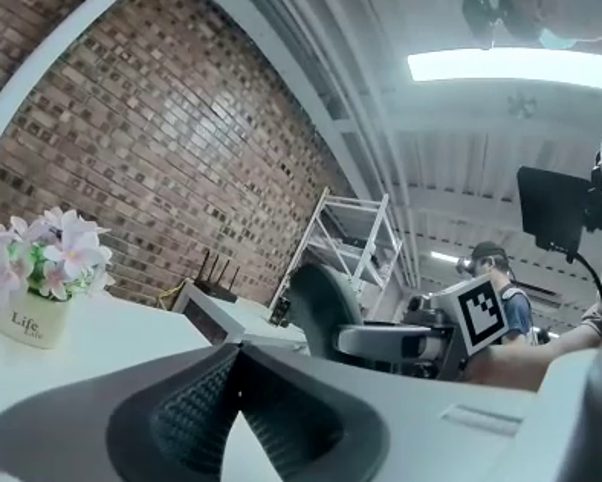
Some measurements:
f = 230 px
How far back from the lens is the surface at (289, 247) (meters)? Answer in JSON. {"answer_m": 2.06}
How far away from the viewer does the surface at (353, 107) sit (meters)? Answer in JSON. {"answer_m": 1.89}
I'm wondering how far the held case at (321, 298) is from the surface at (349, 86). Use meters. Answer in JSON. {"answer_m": 1.92}
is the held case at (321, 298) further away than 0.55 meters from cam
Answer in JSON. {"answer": false}
